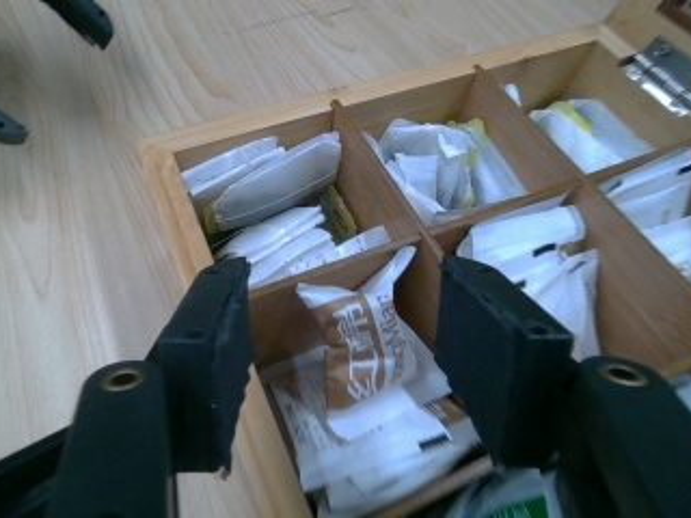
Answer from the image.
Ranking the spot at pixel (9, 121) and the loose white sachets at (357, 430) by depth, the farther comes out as the spot at pixel (9, 121).
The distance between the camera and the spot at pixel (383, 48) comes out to 33.7 cm.
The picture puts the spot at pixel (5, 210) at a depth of 23.5 cm.
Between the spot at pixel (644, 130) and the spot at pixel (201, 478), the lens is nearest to the spot at pixel (201, 478).
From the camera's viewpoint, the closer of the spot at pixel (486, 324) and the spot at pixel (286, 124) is the spot at pixel (486, 324).
